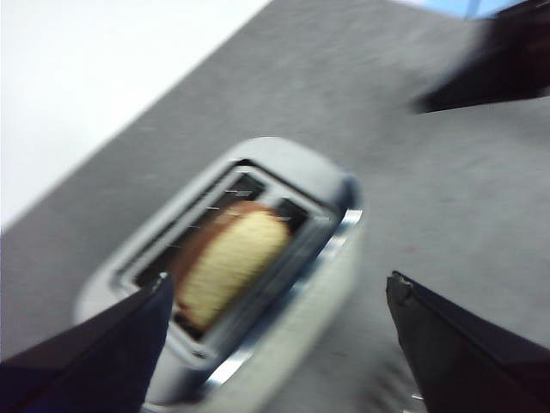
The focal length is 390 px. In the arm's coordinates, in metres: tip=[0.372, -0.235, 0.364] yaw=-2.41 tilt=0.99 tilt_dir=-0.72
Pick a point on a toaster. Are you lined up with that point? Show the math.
Toaster: pixel (332, 259)
Spot straight below the gripper: below the picture
Gap right in the picture ≈ 0.011 m
Gap up in the picture ≈ 0.102 m
Picture right, in the arm's axes = (cos(yaw), sin(yaw)) = (cos(-2.41), sin(-2.41)) = (-0.744, -0.668)
Picture up, in the arm's axes = (-sin(yaw), cos(yaw)) = (0.668, -0.744)
Move = gap right * picture right + gap up * picture up = 0.011 * (-0.744, -0.668) + 0.102 * (0.668, -0.744) = (0.060, -0.083) m
New position = tip + move = (0.372, -0.235) + (0.060, -0.083) = (0.432, -0.318) m
Distance to move = sqrt(0.060^2 + (-0.083)^2) = 0.102 m
Lined up (within 0.02 m)? 0.102 >= 0.02, so no
